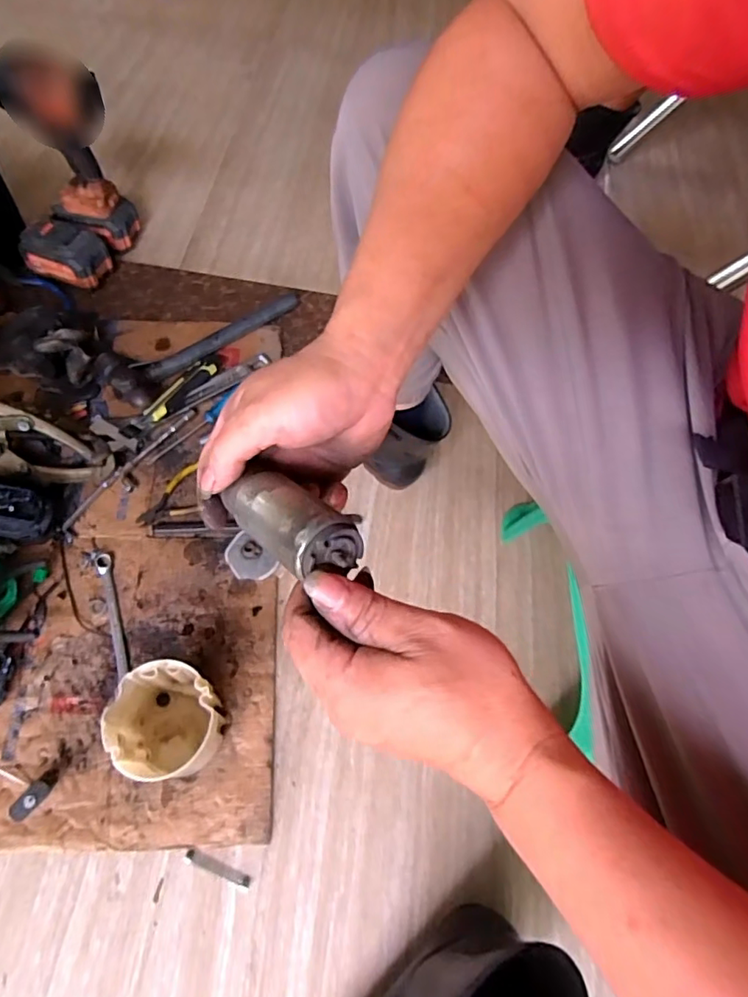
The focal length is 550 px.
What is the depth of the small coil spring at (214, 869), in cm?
55.9
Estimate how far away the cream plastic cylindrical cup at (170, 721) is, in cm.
55.7
